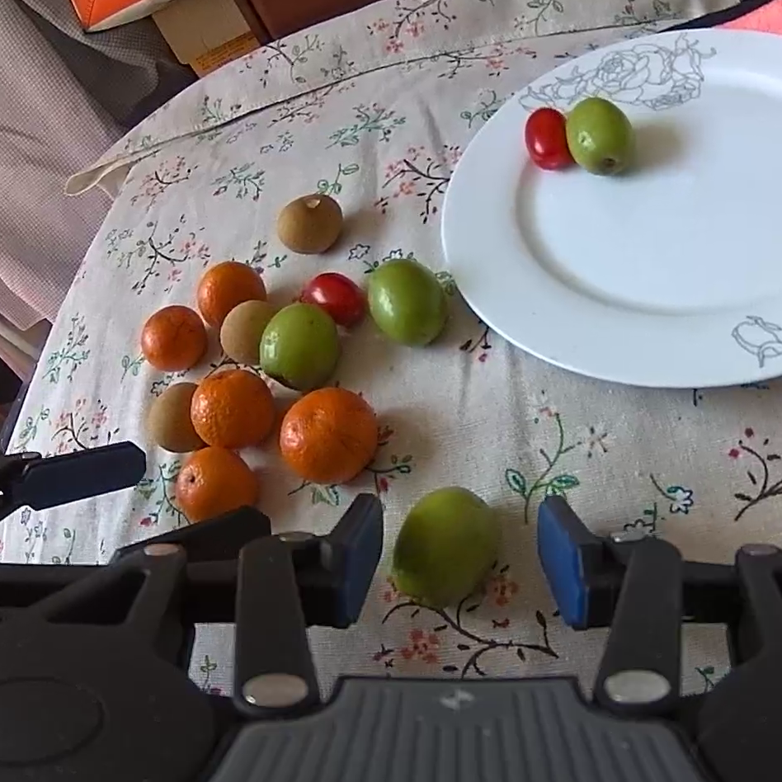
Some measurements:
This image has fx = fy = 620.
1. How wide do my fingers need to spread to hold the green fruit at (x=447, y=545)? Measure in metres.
Best guess: 0.027m.
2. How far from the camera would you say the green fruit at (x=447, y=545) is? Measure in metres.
0.160m or so.
